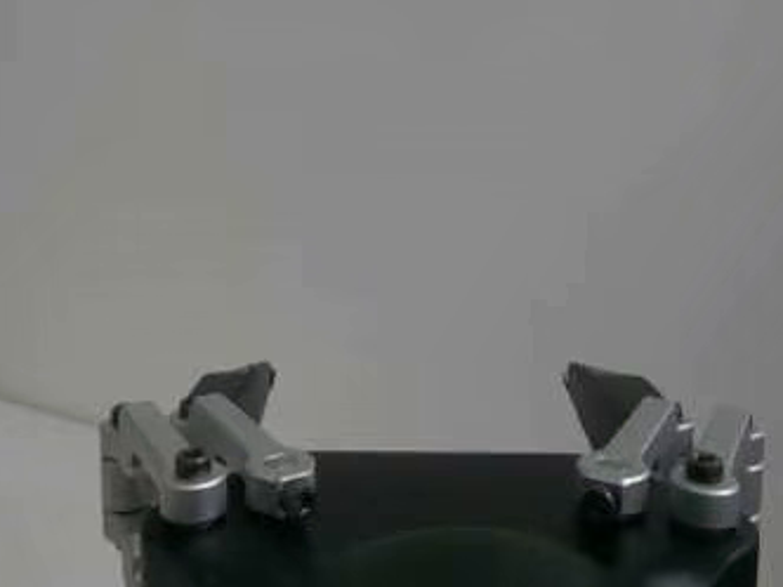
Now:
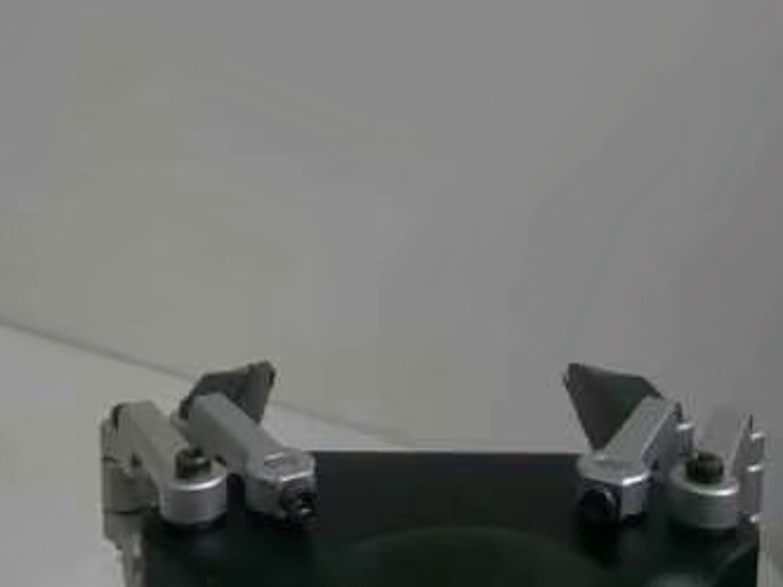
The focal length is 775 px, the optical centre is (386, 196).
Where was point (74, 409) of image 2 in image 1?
[86, 486]
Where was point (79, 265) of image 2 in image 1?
[91, 335]
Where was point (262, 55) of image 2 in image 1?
[282, 119]
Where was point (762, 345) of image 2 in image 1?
out of view
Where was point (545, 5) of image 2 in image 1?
[565, 65]
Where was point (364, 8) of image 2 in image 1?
[384, 71]
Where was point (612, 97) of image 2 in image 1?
[635, 155]
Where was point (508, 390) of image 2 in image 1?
hidden
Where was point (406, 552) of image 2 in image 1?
on the gripper
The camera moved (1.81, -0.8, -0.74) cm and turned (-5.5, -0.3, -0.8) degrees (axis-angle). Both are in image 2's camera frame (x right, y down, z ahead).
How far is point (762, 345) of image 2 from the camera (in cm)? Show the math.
In image 1: out of view, so can't triangulate
Depth ~ 51.5 cm
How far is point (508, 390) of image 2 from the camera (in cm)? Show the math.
In image 1: hidden, so can't triangulate
Depth ~ 55.5 cm
